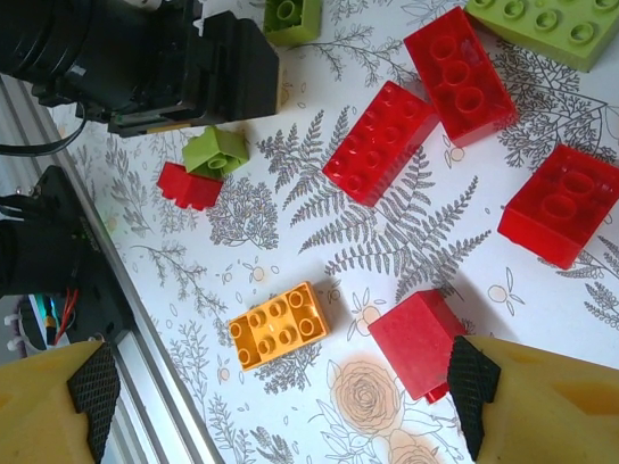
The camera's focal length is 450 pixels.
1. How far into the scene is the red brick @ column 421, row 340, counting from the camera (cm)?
Around 20.1 cm
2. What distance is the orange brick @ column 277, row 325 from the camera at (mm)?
Around 259 mm
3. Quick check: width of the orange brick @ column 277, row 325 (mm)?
Around 32 mm
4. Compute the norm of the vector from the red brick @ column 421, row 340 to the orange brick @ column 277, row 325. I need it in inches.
Around 3.5 in
